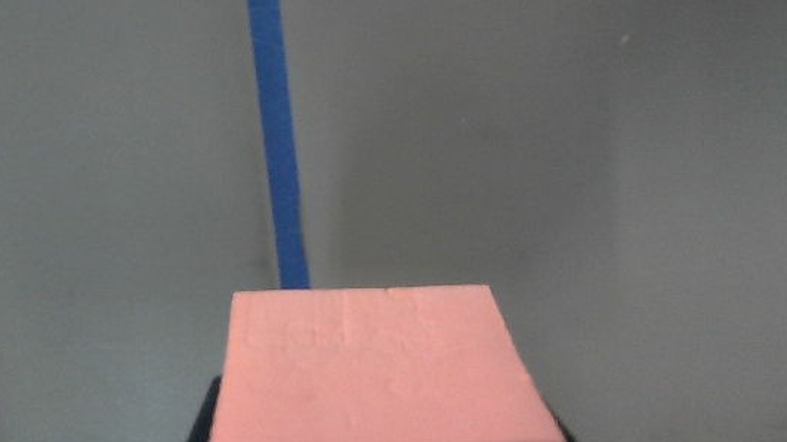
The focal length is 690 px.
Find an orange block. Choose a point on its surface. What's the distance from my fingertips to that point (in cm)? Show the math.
Where the fingertips would meet: at (367, 410), depth ≈ 16.0 cm
Orange block: at (370, 401), depth ≈ 12.5 cm
Forward = object depth - fingertip depth = 12.5 - 16.0 = -3.5 cm
Right of the fingertips ≈ -0.2 cm
Down from the fingertips ≈ -1.4 cm
Distance = √(forward² + right² + down²) = √((-3.5)² + (-0.2)² + (-1.4)²) = 3.8 cm
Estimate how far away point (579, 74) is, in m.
0.211
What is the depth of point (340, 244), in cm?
22.7
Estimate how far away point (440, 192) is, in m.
0.221
